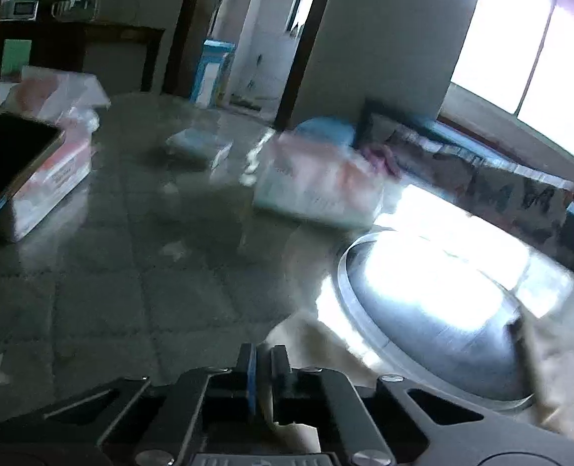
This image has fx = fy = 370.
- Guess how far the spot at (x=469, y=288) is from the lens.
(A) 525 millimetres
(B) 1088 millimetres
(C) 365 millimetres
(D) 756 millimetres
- C
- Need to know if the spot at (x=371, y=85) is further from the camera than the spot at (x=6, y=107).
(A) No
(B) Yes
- B
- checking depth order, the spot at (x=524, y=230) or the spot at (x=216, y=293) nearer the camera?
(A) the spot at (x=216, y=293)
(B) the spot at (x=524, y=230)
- A
